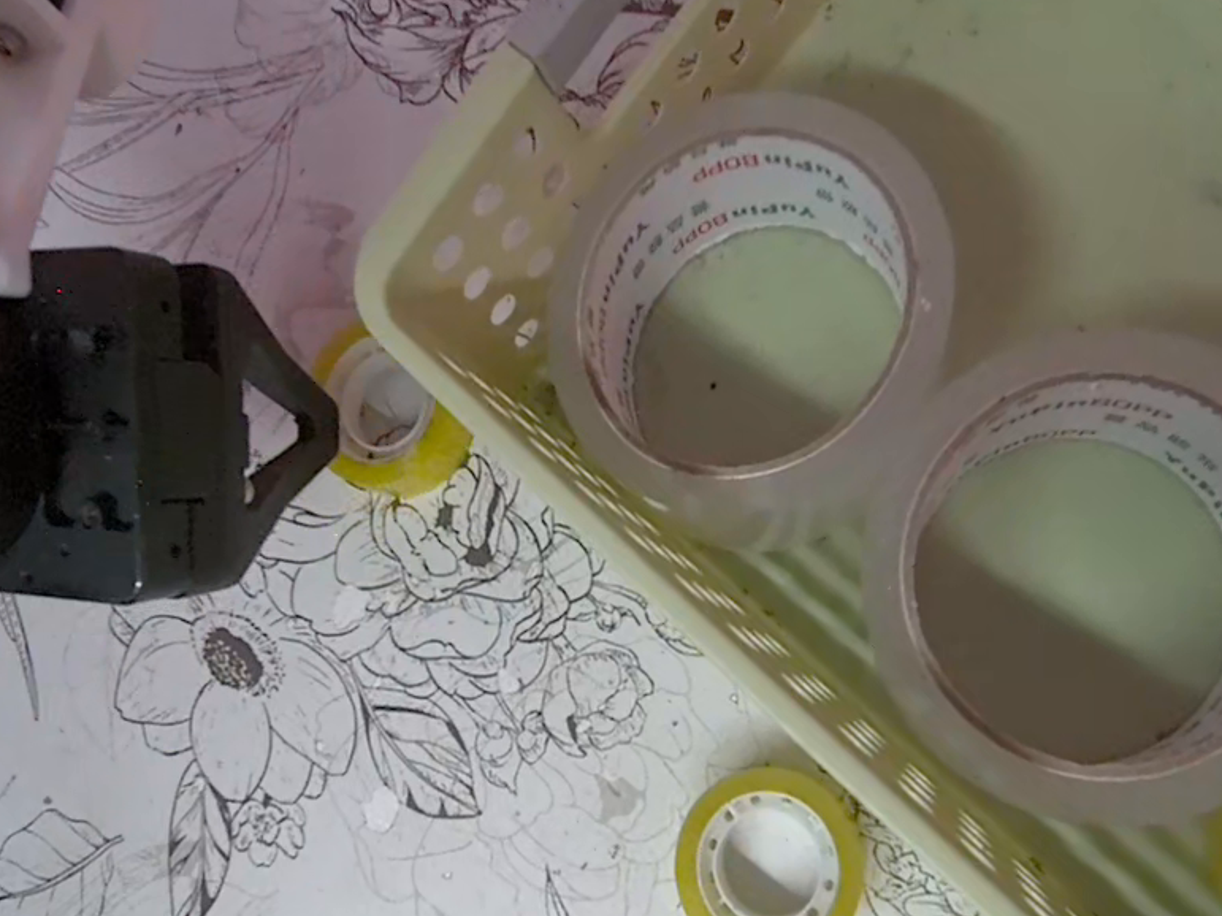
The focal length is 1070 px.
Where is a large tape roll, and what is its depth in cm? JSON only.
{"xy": [771, 160], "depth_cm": 26.6}
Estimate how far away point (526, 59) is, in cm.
23.2
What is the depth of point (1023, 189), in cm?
28.0
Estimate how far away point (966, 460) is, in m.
0.256
